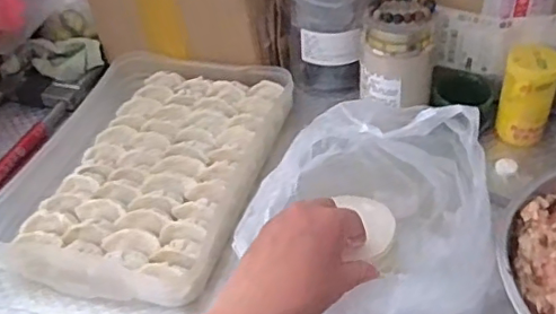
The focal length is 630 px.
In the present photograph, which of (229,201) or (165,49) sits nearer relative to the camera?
(229,201)

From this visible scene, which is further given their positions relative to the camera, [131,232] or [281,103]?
[281,103]

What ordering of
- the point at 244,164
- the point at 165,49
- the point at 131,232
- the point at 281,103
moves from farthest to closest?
the point at 165,49
the point at 281,103
the point at 244,164
the point at 131,232

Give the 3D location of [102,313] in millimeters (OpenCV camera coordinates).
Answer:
(-147, 131, 524)

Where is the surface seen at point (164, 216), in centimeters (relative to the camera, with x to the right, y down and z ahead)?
(-10.3, 5.4, 57.0)

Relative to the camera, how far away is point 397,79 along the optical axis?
0.62 m

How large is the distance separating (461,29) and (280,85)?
19.9 centimetres

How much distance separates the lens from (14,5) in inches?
28.66

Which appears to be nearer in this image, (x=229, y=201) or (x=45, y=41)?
(x=229, y=201)

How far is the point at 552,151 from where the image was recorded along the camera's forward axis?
630 mm

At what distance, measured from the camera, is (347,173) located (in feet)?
1.82

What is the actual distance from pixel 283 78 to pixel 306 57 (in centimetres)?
3.5

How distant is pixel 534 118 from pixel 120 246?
41.4 centimetres

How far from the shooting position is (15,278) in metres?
0.56

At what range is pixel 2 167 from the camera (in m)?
0.65

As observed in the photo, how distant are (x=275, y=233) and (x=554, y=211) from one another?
0.710 ft

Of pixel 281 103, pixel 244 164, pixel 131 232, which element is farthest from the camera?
pixel 281 103

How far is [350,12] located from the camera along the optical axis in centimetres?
66.8

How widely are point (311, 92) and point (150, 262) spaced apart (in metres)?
0.31

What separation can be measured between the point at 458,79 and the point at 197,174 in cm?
29.3

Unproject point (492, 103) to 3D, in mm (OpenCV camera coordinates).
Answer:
(222, -55, 656)

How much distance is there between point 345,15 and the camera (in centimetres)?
66.9

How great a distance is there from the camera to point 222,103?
0.68 metres
